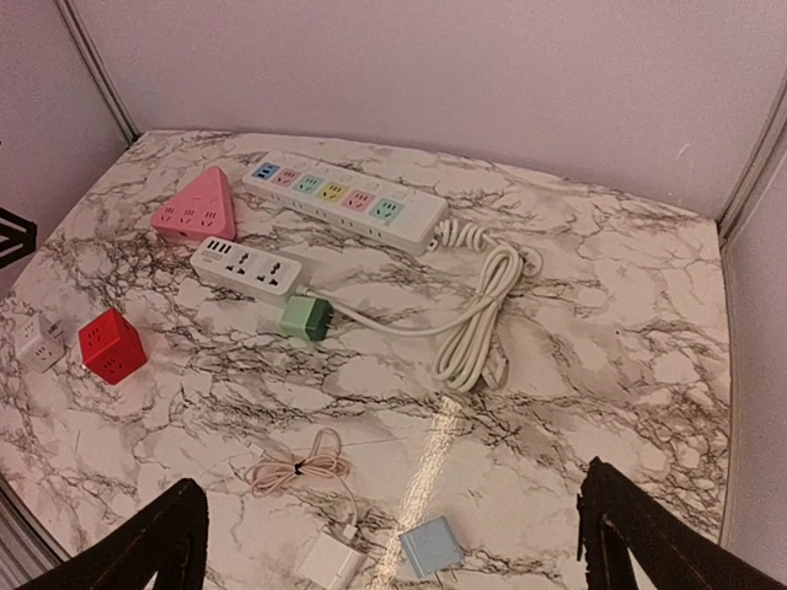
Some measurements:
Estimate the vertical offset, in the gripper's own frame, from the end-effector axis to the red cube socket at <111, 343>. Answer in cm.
14.5 cm down
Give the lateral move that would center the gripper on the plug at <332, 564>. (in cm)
4.2 cm left
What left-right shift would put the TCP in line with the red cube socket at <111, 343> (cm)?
30.7 cm left
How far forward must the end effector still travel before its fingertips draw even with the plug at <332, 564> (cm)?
roughly 10.7 cm
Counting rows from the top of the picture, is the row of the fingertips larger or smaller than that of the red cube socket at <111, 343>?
larger
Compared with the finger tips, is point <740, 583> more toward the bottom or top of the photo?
bottom
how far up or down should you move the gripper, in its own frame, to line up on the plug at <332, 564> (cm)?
24.0 cm down
